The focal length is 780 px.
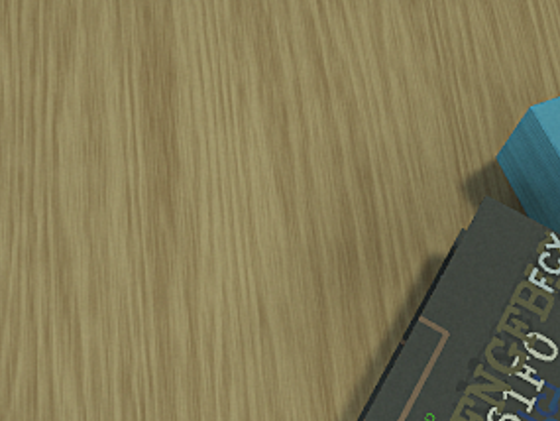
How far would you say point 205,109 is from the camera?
0.679 ft

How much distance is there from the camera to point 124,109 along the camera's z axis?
0.205 metres

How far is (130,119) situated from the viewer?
0.670 ft

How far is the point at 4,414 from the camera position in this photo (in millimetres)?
172

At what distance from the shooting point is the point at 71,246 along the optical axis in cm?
18.9

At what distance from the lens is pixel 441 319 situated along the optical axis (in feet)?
0.546

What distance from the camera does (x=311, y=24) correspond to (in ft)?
0.721

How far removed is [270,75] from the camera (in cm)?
21.2

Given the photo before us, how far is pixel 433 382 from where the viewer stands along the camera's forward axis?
0.527ft
